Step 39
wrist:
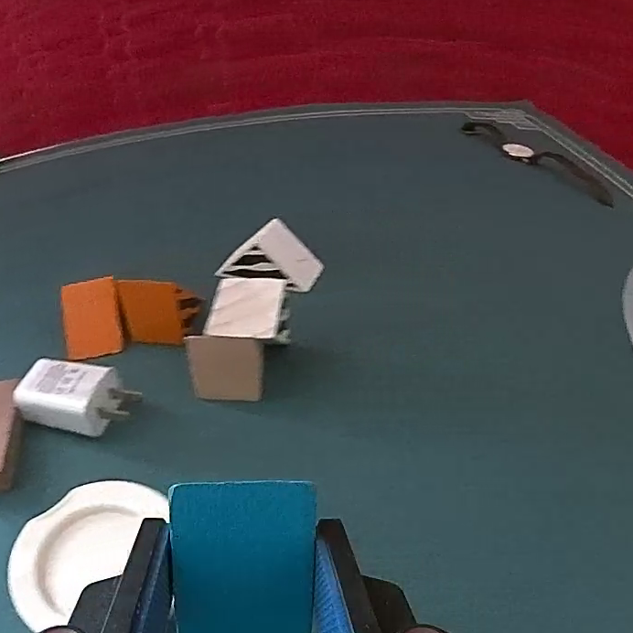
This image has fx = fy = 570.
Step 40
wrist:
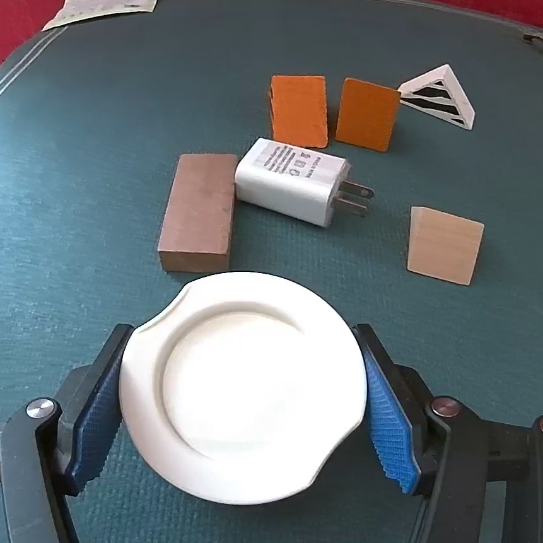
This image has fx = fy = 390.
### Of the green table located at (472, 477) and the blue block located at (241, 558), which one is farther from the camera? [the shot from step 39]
The green table.

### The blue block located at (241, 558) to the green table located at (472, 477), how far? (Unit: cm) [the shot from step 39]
13.9 cm.

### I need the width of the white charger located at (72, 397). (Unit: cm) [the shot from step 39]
3.2 cm.

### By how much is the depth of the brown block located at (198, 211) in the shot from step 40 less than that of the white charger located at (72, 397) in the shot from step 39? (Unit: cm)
8.0 cm.

